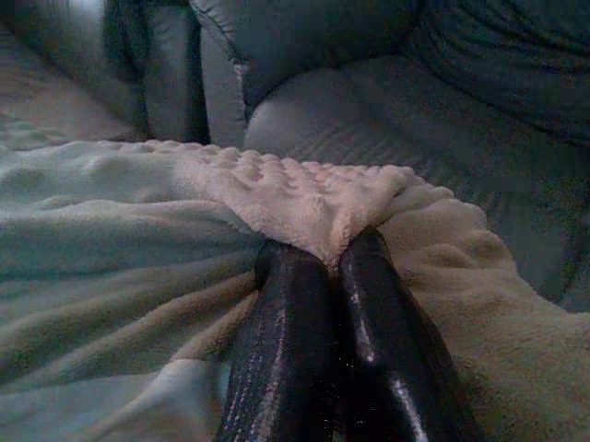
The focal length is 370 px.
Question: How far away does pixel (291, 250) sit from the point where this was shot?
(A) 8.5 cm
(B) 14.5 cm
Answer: A

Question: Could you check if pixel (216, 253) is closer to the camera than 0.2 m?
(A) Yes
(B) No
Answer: A

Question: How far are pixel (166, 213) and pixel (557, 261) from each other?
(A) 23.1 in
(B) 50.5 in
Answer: A

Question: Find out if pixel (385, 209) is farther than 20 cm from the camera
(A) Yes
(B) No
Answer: B

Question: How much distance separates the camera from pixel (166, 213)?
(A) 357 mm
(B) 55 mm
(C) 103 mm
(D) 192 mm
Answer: C

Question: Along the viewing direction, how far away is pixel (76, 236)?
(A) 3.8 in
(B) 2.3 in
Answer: A

